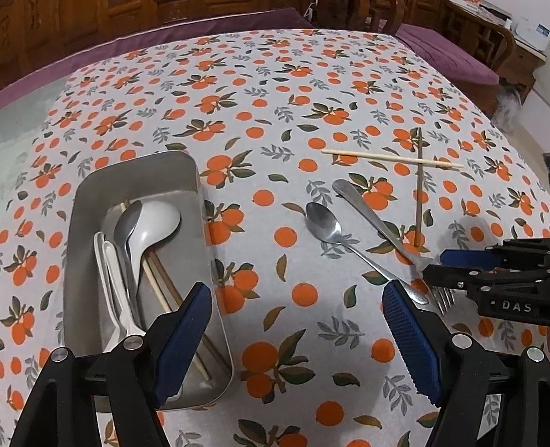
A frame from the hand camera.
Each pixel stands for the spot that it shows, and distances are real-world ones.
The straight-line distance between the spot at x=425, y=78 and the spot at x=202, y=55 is 45.9 centimetres.
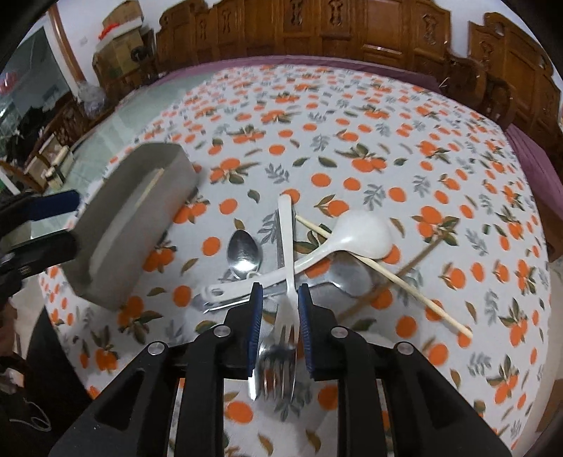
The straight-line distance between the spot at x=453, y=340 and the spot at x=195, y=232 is 27.6 centimetres.
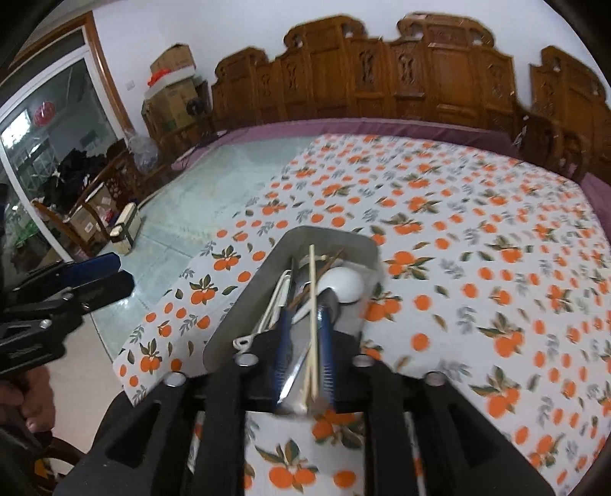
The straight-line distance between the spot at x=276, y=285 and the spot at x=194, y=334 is 13.5 centimetres.
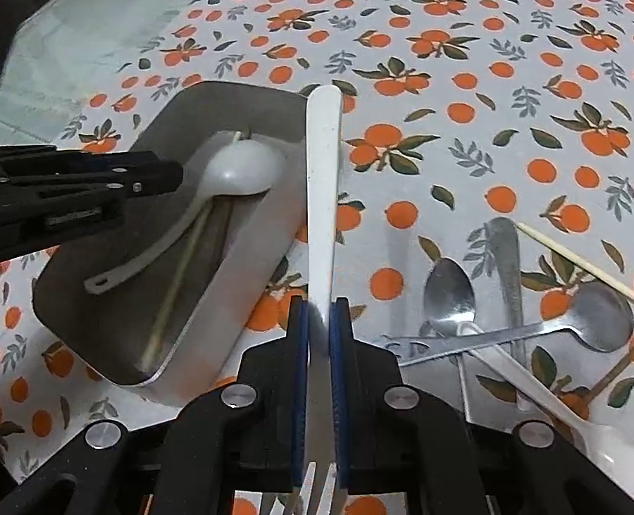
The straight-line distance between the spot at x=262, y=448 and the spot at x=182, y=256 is 23.4 centimetres.
